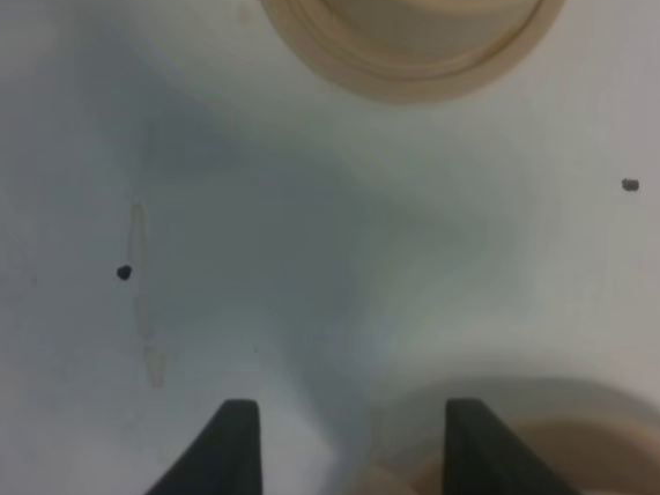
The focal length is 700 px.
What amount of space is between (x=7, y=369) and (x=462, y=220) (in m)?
0.125

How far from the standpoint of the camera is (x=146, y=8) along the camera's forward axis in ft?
0.589

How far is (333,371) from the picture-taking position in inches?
7.31

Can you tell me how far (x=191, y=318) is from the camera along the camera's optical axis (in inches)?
7.24

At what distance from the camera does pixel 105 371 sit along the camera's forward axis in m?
0.183

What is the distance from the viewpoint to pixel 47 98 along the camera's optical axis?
180 millimetres

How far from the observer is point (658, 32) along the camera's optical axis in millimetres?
185

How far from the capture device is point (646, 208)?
0.618ft

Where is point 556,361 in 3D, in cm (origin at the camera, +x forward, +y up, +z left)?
(19.0, -3.1, -6.1)

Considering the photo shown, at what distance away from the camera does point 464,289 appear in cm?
18.9

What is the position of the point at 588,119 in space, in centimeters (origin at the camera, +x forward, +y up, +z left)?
(18.7, 3.4, -6.8)

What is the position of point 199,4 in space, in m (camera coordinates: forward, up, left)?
(0.180, 0.062, 0.033)

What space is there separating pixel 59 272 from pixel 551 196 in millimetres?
131

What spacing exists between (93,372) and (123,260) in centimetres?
3.0

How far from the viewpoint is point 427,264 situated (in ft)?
0.616

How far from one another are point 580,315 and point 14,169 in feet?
0.502

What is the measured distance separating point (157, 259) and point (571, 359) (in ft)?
0.371
